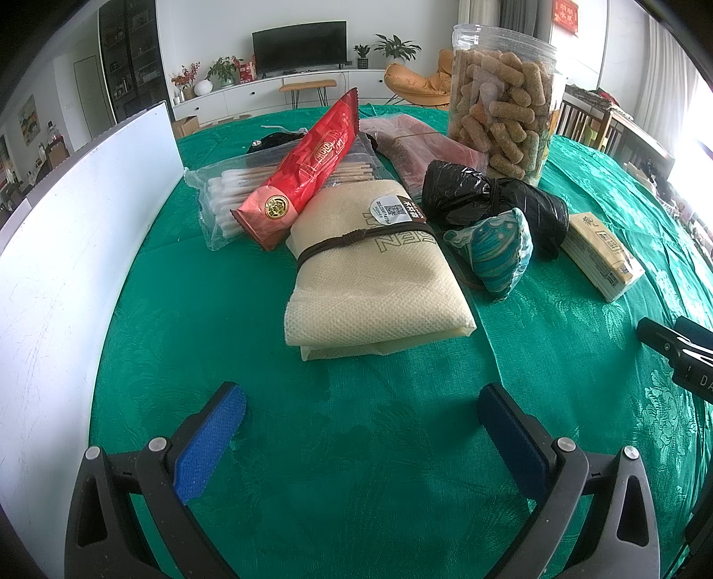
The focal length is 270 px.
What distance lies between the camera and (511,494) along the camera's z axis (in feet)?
0.260

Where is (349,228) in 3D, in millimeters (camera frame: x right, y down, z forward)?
(-5, -36, 126)

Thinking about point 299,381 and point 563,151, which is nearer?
point 299,381

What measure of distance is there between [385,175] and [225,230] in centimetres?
12.0

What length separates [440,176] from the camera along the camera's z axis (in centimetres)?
15.1

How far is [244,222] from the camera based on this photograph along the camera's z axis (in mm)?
132

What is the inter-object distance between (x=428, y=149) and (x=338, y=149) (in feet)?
0.332

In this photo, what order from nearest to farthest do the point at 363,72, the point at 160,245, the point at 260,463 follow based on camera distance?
the point at 260,463 → the point at 160,245 → the point at 363,72

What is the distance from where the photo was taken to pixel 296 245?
0.136 m

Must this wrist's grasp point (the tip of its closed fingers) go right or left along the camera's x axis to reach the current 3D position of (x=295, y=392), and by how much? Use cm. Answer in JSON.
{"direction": "left", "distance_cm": 2.7}

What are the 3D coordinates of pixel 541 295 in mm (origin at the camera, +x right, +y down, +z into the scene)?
(109, -6, 139)

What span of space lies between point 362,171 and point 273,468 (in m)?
0.186

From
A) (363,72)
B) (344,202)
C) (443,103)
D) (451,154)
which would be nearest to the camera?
(344,202)

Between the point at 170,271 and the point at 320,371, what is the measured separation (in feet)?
0.419

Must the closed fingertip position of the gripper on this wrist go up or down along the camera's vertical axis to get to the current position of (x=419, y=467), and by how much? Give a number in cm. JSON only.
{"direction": "down", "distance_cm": 2.7}

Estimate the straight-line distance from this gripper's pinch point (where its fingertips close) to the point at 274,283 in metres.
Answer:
0.067

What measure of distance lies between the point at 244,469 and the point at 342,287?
0.273ft

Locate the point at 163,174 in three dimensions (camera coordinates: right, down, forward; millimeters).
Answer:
(-199, -133, 202)

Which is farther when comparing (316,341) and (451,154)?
(451,154)

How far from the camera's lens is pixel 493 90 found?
0.146m

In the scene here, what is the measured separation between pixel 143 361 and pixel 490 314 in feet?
0.619

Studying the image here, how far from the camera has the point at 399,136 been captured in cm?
22.4

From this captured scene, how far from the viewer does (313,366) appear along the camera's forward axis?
0.116 meters

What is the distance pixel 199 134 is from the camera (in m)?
0.349

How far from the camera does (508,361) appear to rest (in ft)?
0.380

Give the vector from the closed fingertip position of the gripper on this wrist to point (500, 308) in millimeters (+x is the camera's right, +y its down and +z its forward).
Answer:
(76, -33, 4)

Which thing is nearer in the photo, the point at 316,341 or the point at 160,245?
the point at 316,341
